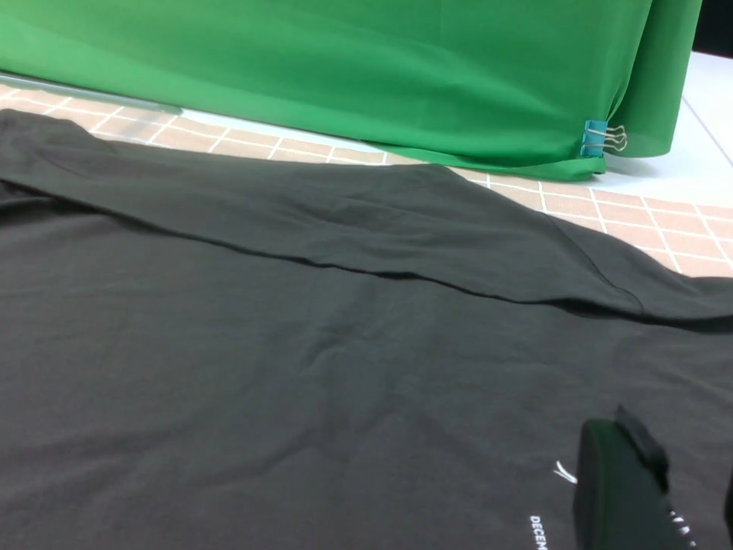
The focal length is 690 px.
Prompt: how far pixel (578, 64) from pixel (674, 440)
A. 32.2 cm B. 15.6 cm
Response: A. 32.2 cm

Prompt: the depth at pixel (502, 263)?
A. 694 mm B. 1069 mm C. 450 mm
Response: C. 450 mm

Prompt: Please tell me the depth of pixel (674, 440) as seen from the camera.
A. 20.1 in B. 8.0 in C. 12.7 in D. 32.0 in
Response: C. 12.7 in

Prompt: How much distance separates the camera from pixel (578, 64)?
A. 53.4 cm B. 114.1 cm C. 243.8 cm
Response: A. 53.4 cm

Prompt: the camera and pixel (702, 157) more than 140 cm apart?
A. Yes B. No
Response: B. No

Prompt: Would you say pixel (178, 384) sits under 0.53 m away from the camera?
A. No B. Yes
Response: B. Yes

